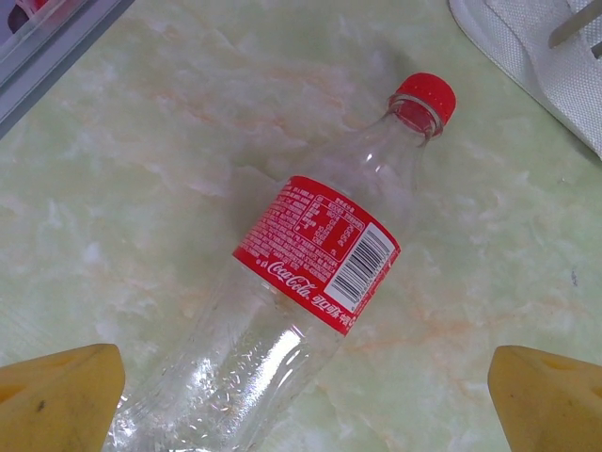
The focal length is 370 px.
Prompt: I'd like the distance from the camera to the surface at (x=324, y=395). (Unit: centimeters)
Response: around 19.7 cm

Prompt: Need depth of the surface at (x=212, y=403) from the camera. (Unit: centimeters)
Response: around 15.4 cm

Prompt: Please report the distance between the lens and the surface at (x=263, y=23). (Unit: centimeters)
Response: around 21.9 cm

Prompt: Is the surface at (x=472, y=215) less than 40 cm away from where the picture was taken? Write 1 for yes and 0 for no.
Response: 1

